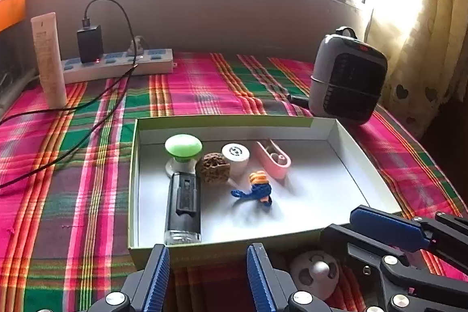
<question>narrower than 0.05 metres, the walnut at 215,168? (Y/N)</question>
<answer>Y</answer>
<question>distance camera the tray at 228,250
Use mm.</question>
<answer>I'd say 163 millimetres.</answer>
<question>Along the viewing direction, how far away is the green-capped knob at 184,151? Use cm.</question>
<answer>21.5 centimetres.</answer>
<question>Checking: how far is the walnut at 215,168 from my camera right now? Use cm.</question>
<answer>Approximately 21.4 centimetres.</answer>
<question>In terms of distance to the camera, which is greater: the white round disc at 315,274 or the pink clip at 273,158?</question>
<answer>I'd go with the pink clip.</answer>
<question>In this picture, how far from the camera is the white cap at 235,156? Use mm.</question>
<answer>Approximately 234 millimetres.</answer>
